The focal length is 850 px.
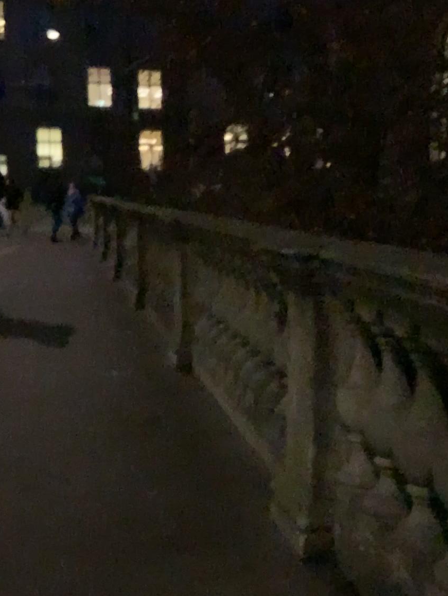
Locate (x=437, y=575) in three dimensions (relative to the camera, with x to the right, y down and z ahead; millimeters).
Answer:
(551, 715, 2169)

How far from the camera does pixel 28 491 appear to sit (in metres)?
3.55

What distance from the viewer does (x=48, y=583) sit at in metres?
2.76

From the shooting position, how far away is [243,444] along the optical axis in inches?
158

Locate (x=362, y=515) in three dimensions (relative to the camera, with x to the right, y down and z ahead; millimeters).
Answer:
(430, 678, 2631)

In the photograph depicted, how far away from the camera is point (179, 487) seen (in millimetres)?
3552

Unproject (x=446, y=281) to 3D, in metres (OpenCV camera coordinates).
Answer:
(0.47, -0.03, 1.77)

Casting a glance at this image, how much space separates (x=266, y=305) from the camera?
13.4 ft

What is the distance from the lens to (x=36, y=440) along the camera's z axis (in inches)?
166

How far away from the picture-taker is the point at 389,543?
95.9 inches

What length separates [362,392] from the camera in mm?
2657

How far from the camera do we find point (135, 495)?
3481 mm
